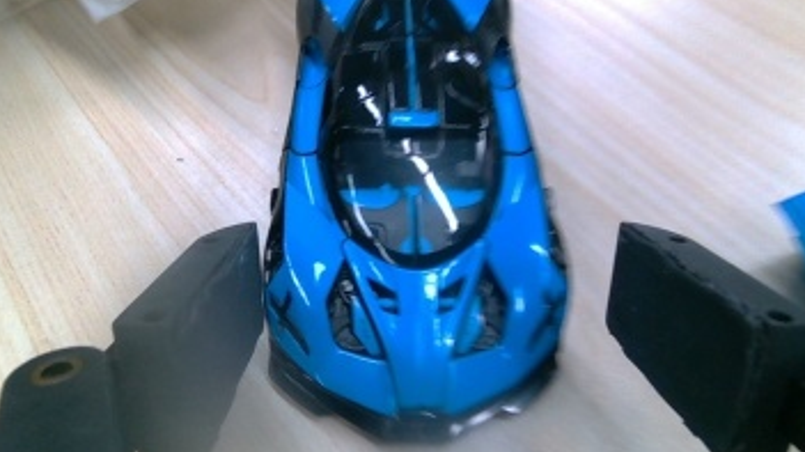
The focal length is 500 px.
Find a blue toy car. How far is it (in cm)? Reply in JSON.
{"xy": [418, 285], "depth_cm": 10.6}
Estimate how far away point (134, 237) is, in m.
0.136
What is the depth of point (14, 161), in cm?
14.8
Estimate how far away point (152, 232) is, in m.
0.136
